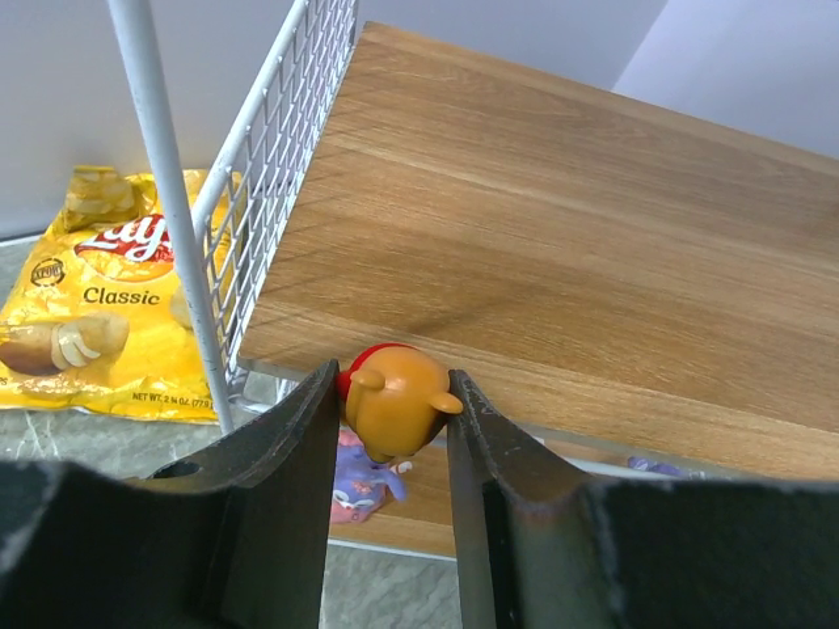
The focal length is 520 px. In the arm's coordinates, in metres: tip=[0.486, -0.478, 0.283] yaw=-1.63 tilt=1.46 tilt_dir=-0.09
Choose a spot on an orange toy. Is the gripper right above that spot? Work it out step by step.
Orange toy: pixel (395, 393)
Spot straight below the gripper: (397, 378)
Gap right in the picture ≈ -0.005 m
Gap up in the picture ≈ -0.016 m
Picture right, in the arm's axes = (cos(yaw), sin(yaw)) = (cos(-1.63), sin(-1.63)) = (-0.059, -0.998)
Picture up, in the arm's axes = (-sin(yaw), cos(yaw)) = (0.998, -0.059)
Move = gap right * picture right + gap up * picture up = -0.005 * (-0.059, -0.998) + (-0.016) * (0.998, -0.059) = (-0.016, 0.006) m
New position = tip + move = (0.486, -0.478) + (-0.016, 0.006) = (0.470, -0.472) m
Length of the move = sqrt((-0.016)^2 + 0.006^2) = 0.017 m
Lined up (within 0.02 m)? 0.017 < 0.02, so yes
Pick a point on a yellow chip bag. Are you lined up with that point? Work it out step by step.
Yellow chip bag: pixel (97, 337)
Spot straight below the gripper: (397, 378)
Gap right in the picture ≈ -0.176 m
Gap up in the picture ≈ 0.118 m
Picture right, in the arm's axes = (cos(yaw), sin(yaw)) = (cos(-1.63), sin(-1.63)) = (-0.059, -0.998)
Picture up, in the arm's axes = (-sin(yaw), cos(yaw)) = (0.998, -0.059)
Move = gap right * picture right + gap up * picture up = -0.176 * (-0.059, -0.998) + 0.118 * (0.998, -0.059) = (0.128, 0.169) m
New position = tip + move = (0.486, -0.478) + (0.128, 0.169) = (0.614, -0.309) m
Length of the move = sqrt(0.128^2 + 0.169^2) = 0.212 m
Lined up (within 0.02 m)? 0.212 >= 0.02, so no
